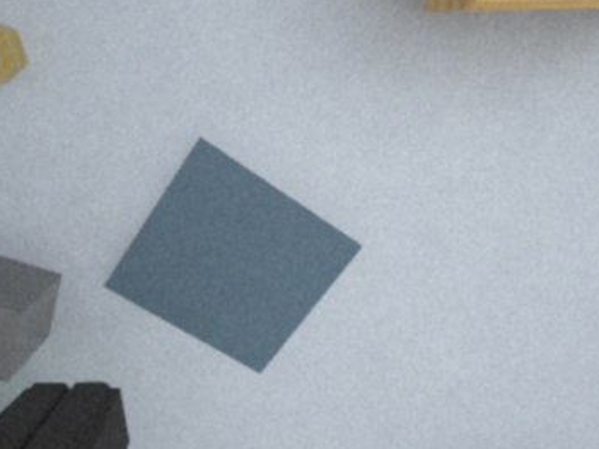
What's the z-distance of the spot at pixel (183,236) from the camera in millimeters? Leave out the unit. 185
the depth at the spot at pixel (41,145) in millimeters? Leave out the unit. 179
What's the depth to the spot at pixel (297,46) in millimeters? Leave out the unit. 163
please estimate depth for the tile at pixel (231,258)
[millimeters] Leave out the unit. 186
How do the spot at pixel (552,393) and the spot at pixel (108,125) compare, which is closer to the camera? spot at pixel (108,125)
how far is it the tile at pixel (231,258) to the spot at pixel (552,393)
[millimeters] Leave out the unit. 135
What's the distance from my viewpoint to the spot at pixel (342,434) in millimeters? Leave out the unit. 214
